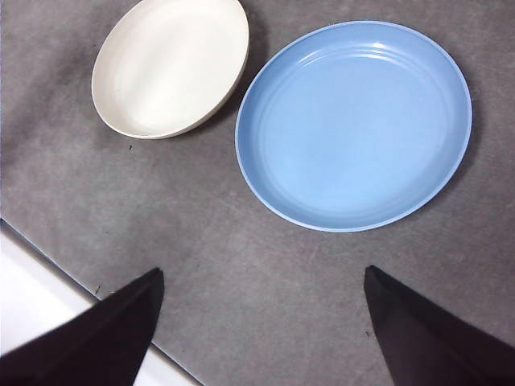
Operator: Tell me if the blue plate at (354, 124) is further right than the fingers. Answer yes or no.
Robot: yes
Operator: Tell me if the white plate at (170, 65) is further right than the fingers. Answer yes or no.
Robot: no
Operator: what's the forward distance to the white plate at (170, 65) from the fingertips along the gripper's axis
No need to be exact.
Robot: Close to 14 inches.
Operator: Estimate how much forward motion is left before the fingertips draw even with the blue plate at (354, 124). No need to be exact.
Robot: Estimated 9 inches.
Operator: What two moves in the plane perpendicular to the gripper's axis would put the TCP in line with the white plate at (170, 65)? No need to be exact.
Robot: Shift 4 inches left and 2 inches up.
